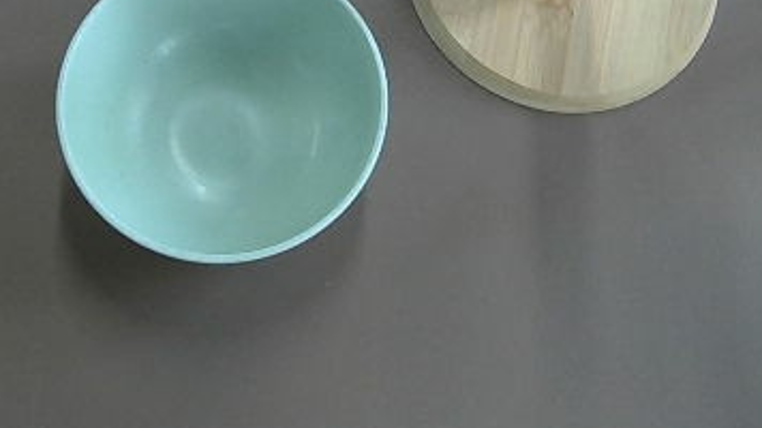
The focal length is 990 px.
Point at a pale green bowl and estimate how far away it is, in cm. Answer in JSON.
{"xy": [221, 82], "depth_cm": 44.7}
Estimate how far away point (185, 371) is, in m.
0.420
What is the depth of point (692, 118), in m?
0.460
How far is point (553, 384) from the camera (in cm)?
42.1
